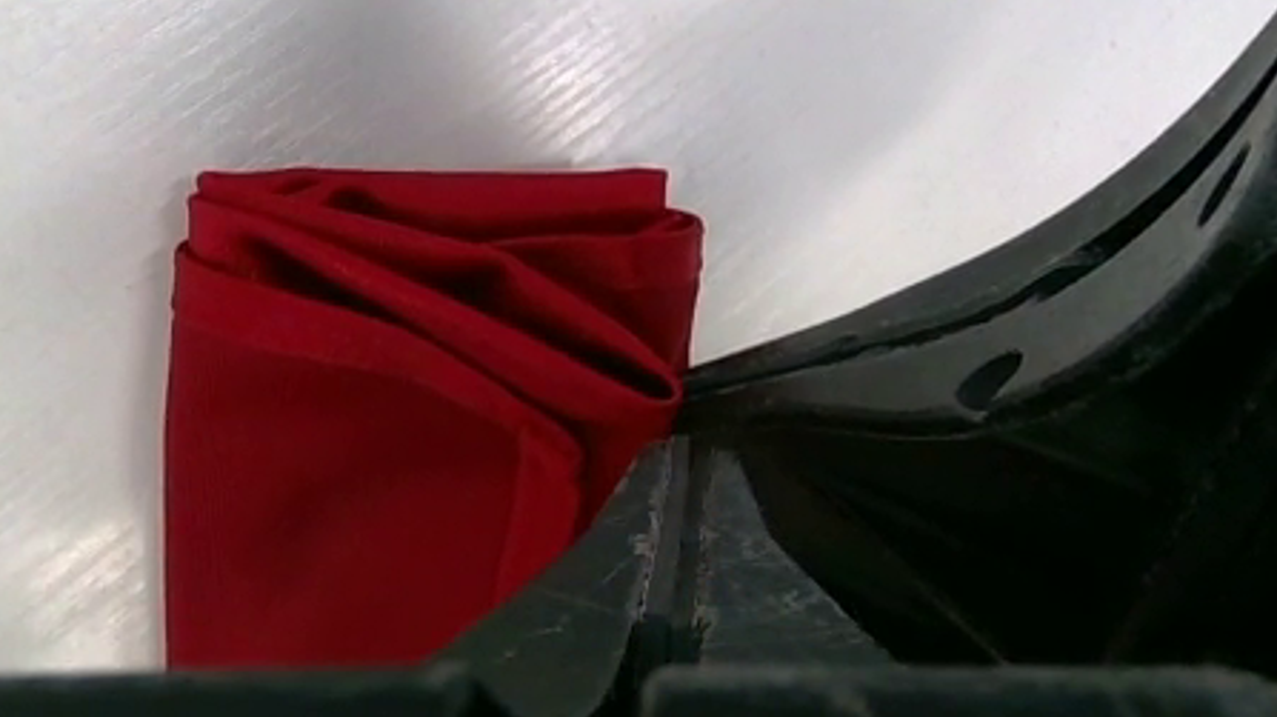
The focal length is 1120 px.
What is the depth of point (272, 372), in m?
0.166
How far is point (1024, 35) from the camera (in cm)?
26.0
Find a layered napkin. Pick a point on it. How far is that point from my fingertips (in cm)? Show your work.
Where the fingertips would meet: at (692, 466), depth ~ 14.9 cm
Layered napkin: at (372, 429), depth ~ 17.4 cm
Forward = object depth - fingertip depth = 17.4 - 14.9 = 2.5 cm
Right of the fingertips ~ -5.1 cm
Down from the fingertips ~ -0.3 cm
Total distance = sqrt(forward**2 + right**2 + down**2) = sqrt(2.5**2 + (-5.1)**2 + (-0.3)**2) = 5.7 cm
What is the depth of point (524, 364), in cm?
17.2
